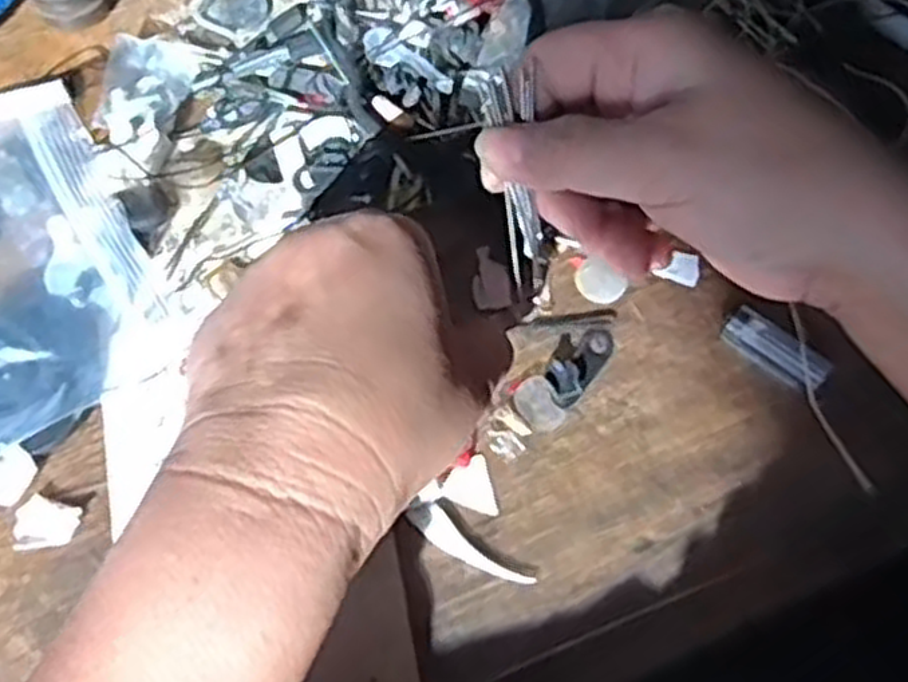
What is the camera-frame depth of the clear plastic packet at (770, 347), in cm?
30.5
